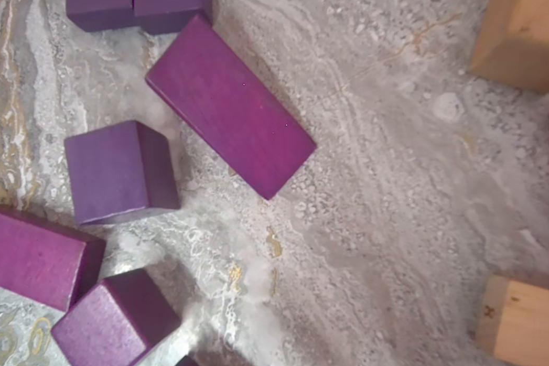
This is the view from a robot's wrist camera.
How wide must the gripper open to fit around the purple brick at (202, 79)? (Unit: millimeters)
Approx. 29 millimeters.
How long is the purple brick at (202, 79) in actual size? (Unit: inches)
Approx. 2.5 inches.
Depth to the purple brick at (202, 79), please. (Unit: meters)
Approx. 0.130 meters.
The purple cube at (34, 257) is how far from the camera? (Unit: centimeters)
Approx. 14.8 centimeters.
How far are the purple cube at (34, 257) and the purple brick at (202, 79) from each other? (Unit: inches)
Approx. 3.8 inches.
